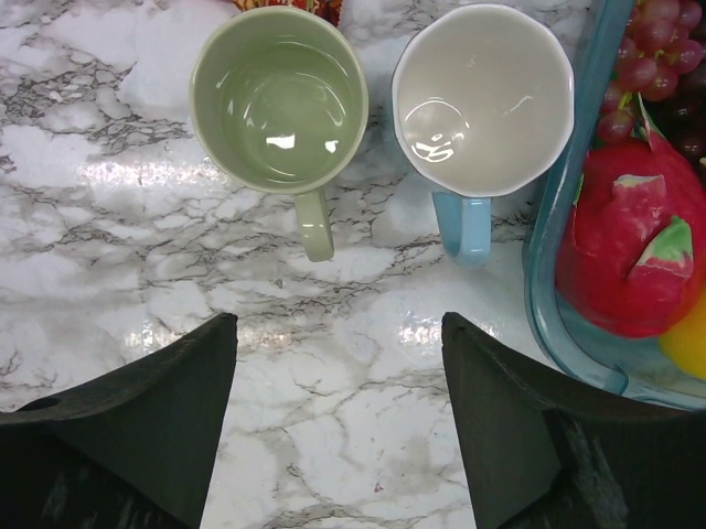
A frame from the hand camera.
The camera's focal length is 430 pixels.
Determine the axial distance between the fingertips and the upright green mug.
Approx. 0.188 m.
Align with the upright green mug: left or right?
Left.
